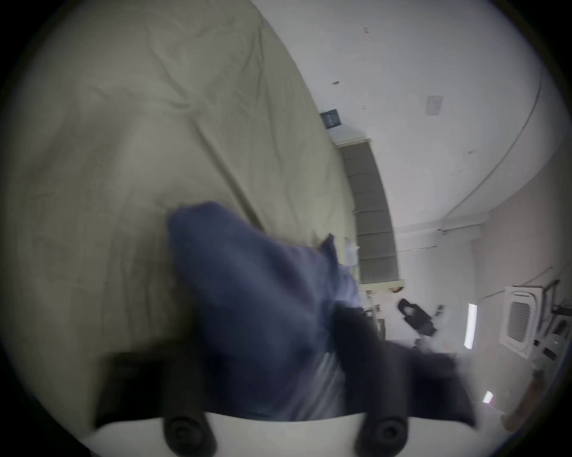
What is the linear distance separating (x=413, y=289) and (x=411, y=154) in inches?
84.90

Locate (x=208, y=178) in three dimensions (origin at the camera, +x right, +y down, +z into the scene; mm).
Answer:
(-46, -30, 90)

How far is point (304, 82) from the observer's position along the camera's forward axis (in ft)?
1.38

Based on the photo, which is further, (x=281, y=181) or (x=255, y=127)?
(x=281, y=181)

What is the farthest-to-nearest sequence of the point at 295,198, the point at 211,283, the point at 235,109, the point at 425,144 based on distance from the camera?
the point at 425,144
the point at 295,198
the point at 235,109
the point at 211,283

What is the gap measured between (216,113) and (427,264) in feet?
11.09

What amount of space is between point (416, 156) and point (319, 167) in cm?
149.7

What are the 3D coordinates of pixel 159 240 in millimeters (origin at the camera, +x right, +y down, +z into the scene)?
(-56, 5, 61)

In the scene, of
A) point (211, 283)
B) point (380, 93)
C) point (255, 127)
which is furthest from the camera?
point (380, 93)

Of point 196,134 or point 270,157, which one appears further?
point 270,157

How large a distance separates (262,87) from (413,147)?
5.076 ft

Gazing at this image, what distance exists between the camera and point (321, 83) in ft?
2.38

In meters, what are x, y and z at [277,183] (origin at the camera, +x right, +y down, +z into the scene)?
(-0.009, -0.046, 0.166)

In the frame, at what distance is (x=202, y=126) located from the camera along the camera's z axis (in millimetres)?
85

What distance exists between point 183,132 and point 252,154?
6.6 centimetres

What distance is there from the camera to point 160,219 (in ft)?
0.20

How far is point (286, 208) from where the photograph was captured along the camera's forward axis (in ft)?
0.58

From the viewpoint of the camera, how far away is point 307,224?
0.22 metres

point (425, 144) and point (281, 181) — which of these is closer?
point (281, 181)

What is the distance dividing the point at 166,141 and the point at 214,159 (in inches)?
1.34

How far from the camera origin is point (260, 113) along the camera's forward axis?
14.9cm

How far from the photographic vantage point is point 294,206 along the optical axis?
0.640 feet

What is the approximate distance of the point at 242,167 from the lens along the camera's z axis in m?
0.12
